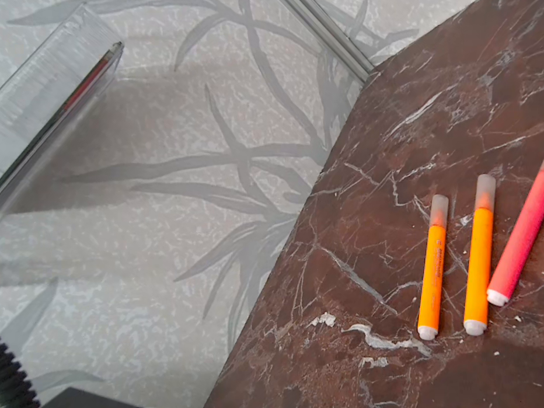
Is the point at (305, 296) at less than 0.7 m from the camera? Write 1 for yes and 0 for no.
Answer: 1
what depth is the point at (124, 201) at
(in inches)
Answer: 25.4 in
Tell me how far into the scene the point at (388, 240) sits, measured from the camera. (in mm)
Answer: 407 mm
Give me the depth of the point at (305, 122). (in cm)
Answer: 77.0 cm
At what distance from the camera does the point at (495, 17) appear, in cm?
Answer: 46.8 cm
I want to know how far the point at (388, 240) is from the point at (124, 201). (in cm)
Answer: 41.1 cm
